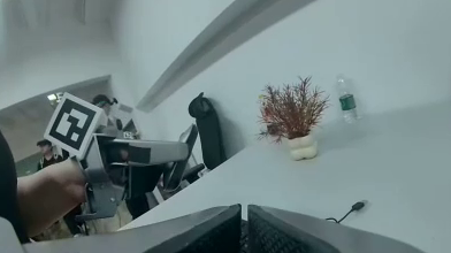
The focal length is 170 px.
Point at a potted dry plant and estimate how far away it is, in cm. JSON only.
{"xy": [293, 115], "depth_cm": 52.7}
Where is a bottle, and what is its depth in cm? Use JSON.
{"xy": [345, 102], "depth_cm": 68.7}
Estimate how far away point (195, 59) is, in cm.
131.2
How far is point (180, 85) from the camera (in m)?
1.616
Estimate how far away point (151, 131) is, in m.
2.568
